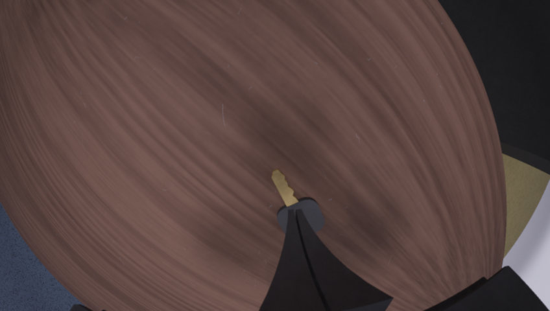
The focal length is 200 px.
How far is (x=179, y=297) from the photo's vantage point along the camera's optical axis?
0.14 meters

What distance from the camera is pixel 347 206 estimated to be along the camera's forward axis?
0.12m

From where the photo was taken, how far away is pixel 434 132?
10.4 centimetres

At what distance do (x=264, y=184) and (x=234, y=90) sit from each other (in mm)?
52

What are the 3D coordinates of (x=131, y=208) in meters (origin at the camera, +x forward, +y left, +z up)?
(0.114, 0.098, -0.036)

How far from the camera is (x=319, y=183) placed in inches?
4.36

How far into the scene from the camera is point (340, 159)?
0.11 m

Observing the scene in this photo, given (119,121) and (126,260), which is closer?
(119,121)

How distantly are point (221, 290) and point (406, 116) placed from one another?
7.21 inches

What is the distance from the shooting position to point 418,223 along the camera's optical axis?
125 mm

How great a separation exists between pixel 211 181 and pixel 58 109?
0.14 m

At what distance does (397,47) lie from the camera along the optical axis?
0.09m

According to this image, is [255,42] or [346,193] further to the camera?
[346,193]

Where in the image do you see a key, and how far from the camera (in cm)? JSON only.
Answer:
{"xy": [294, 203], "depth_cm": 11.0}

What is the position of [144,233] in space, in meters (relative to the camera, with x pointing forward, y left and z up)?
(0.120, 0.095, -0.057)

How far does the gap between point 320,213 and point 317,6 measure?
113mm

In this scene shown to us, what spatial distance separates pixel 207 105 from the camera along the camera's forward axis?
0.317 feet

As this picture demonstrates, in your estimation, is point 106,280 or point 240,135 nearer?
point 240,135
